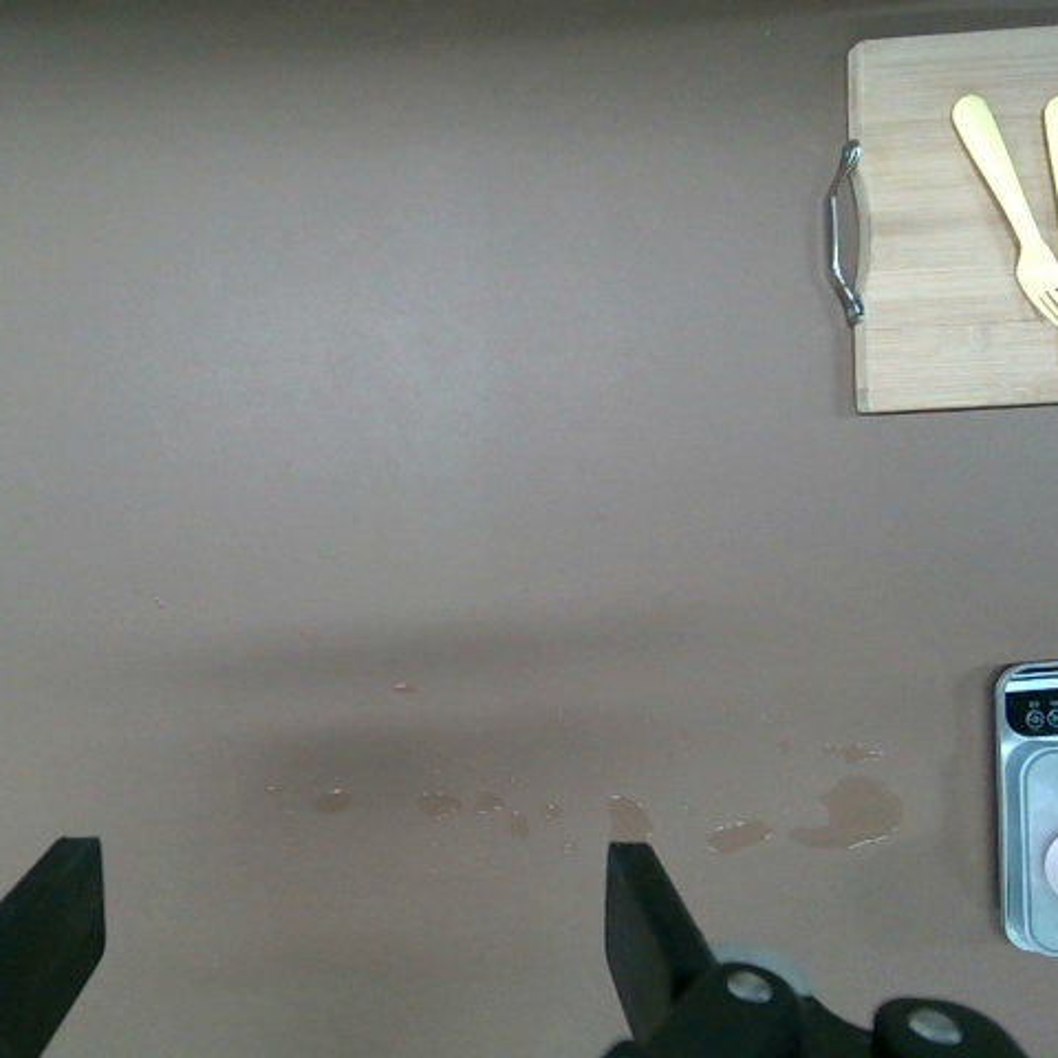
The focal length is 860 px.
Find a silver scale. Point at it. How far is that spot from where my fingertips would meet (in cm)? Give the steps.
Where the fingertips would meet: at (358, 861), depth ≈ 16.4 cm
Silver scale: at (1054, 704), depth ≈ 57.0 cm
Forward = object depth - fingertip depth = 57.0 - 16.4 = 40.6 cm
Right of the fingertips ≈ 44.3 cm
Down from the fingertips ≈ 4.9 cm
Total distance = sqrt(forward^2 + right^2 + down^2) = sqrt(40.6^2 + 44.3^2 + 4.9^2) = 60.3 cm
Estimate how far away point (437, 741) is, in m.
0.593
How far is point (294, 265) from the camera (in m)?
0.566
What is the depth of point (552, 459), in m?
0.577
